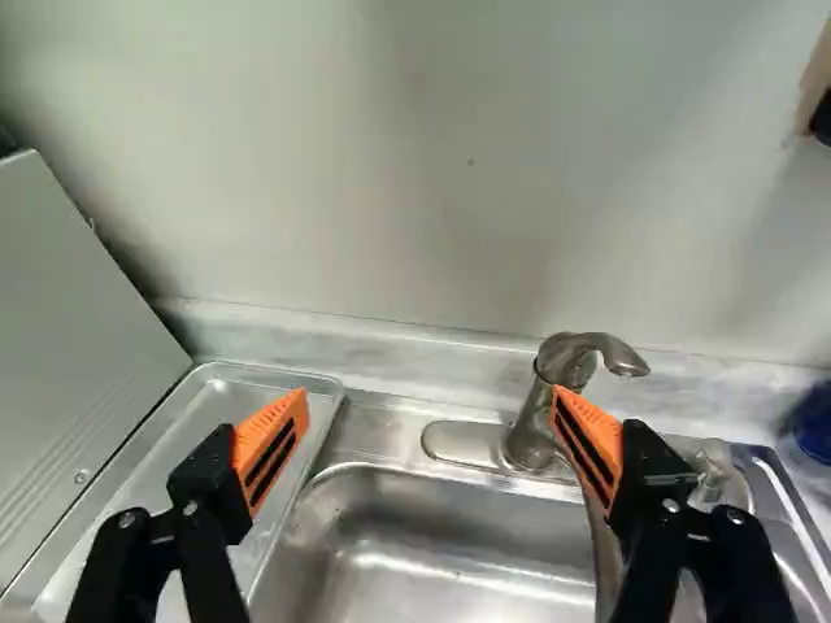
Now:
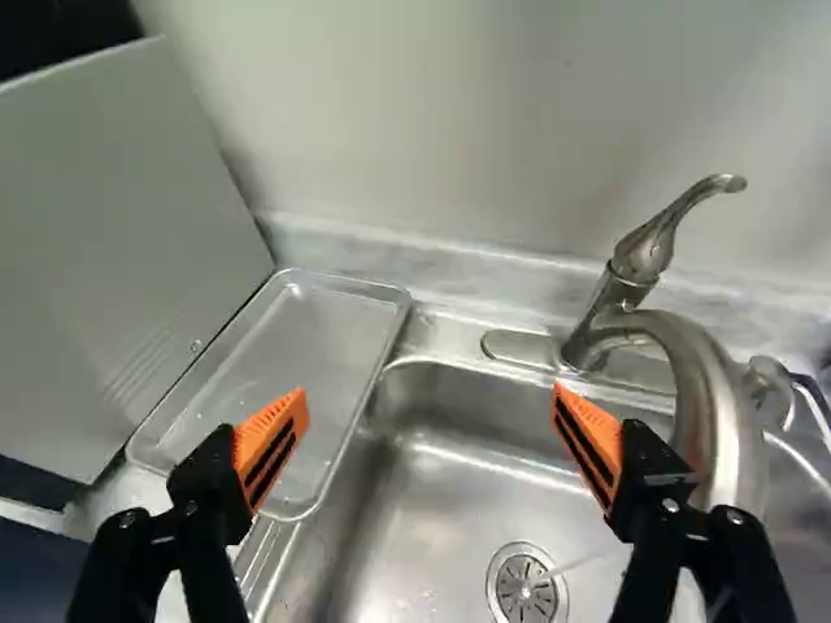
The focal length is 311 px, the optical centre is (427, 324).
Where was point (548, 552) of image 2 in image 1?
out of view
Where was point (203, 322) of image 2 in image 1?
[90, 447]
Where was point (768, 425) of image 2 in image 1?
hidden
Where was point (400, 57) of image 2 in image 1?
[299, 159]
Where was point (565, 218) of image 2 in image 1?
[495, 303]
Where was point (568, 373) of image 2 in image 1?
[514, 472]
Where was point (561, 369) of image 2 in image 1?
[507, 467]
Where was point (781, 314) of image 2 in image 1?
[726, 388]
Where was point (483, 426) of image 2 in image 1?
[435, 528]
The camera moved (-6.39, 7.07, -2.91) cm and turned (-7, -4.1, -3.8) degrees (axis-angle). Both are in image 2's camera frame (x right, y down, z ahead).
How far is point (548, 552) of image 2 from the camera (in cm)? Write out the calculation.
Match in image 1: out of view, so can't triangulate
Depth ≈ 46.1 cm
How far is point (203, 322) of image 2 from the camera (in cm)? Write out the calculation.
Match in image 1: (90, 447)
Lens distortion: too large to triangulate
Depth ≈ 40.0 cm
